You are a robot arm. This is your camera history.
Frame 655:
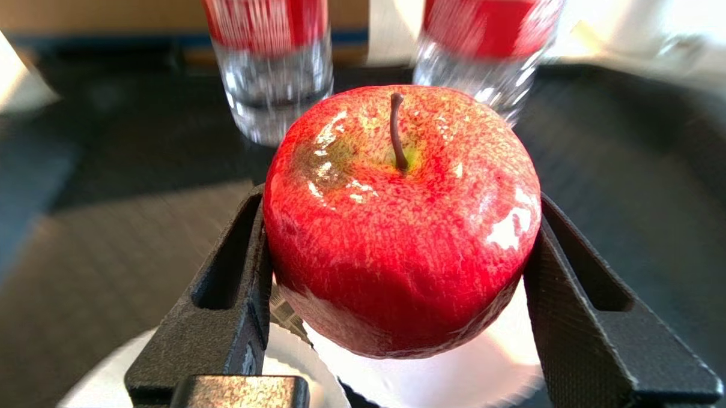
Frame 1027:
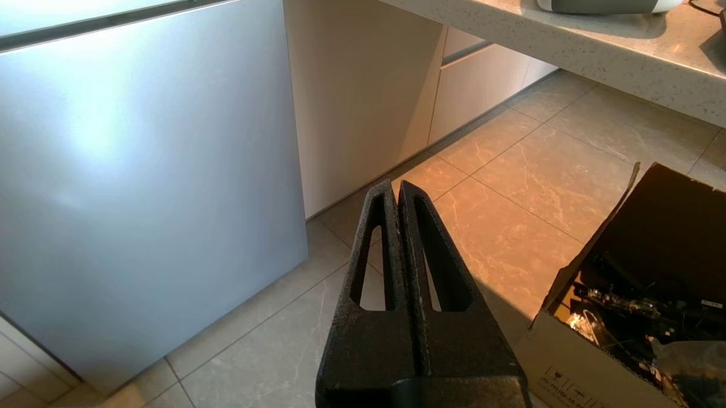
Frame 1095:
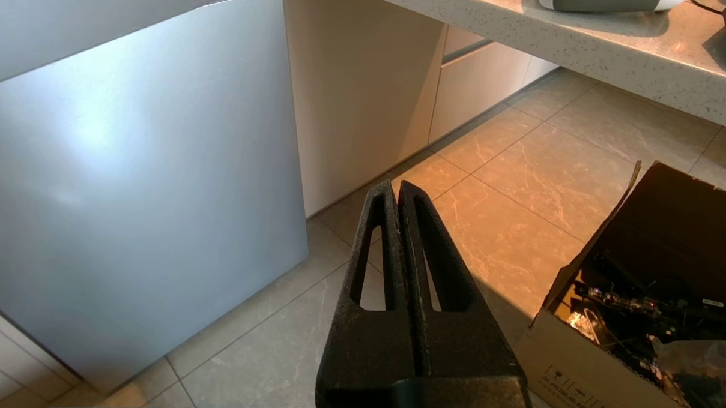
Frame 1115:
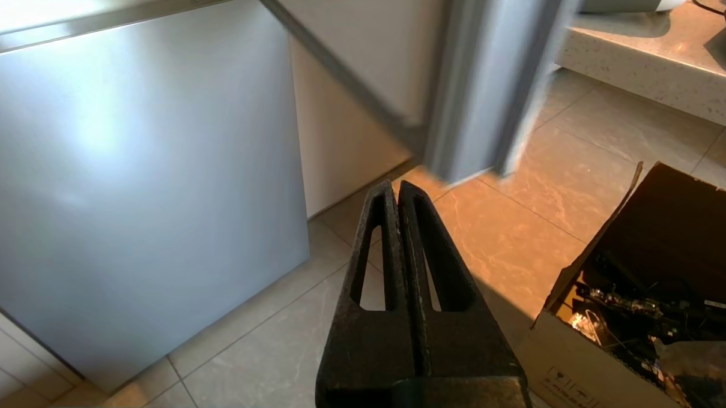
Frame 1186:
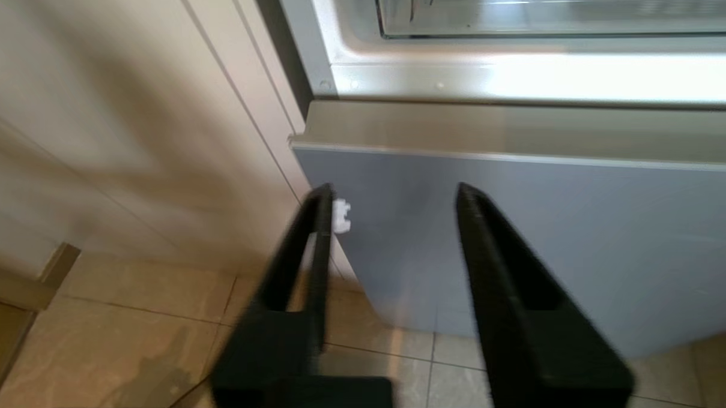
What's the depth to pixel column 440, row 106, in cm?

about 34.2 cm

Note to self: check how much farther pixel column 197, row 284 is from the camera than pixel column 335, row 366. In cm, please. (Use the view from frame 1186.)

about 17.0 cm

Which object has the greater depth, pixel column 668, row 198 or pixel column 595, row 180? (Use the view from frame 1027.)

pixel column 595, row 180

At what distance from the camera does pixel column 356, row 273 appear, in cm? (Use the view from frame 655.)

about 7.5 cm

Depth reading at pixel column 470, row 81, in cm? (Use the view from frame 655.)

about 20.7 cm

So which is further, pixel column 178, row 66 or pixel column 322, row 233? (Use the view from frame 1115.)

pixel column 322, row 233

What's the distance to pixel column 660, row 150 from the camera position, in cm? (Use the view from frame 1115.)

about 162.5 cm

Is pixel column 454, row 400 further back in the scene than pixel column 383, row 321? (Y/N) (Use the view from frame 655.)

Y

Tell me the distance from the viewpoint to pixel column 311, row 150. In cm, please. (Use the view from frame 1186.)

about 34.8 cm

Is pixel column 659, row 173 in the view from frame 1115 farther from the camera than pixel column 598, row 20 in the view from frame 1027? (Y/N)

Y

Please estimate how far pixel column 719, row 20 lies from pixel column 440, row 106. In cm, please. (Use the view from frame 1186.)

about 20.4 cm

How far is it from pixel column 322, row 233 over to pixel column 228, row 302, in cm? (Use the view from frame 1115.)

about 36.9 cm

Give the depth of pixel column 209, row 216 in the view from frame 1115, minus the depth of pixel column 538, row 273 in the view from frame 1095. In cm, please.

-35.4 cm

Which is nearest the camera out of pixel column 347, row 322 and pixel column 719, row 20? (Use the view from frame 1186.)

pixel column 719, row 20

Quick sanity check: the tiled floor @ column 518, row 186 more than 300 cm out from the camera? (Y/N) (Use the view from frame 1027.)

N

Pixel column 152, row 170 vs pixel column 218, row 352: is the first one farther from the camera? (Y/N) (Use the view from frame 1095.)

N

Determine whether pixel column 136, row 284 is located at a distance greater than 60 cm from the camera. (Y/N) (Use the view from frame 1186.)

Y

